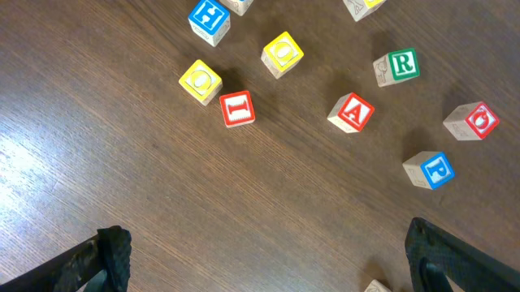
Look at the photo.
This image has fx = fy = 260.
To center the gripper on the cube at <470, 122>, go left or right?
right

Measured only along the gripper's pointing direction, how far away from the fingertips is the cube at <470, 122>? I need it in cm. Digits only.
19.1

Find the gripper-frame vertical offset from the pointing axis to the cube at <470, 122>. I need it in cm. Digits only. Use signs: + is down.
2.8

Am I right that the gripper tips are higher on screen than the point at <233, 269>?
yes

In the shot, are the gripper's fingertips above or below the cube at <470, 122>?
below

